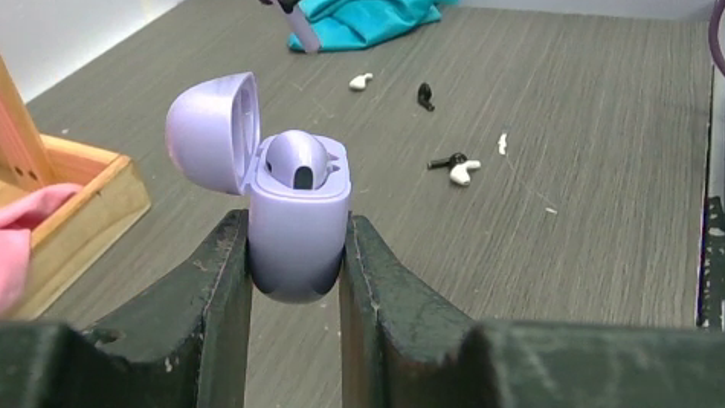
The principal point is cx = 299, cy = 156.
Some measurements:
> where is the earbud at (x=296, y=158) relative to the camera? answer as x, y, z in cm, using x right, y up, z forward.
(-0.1, 0.0, 11.8)
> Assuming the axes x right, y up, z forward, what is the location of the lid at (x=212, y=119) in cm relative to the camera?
(-1.7, 0.7, 11.7)
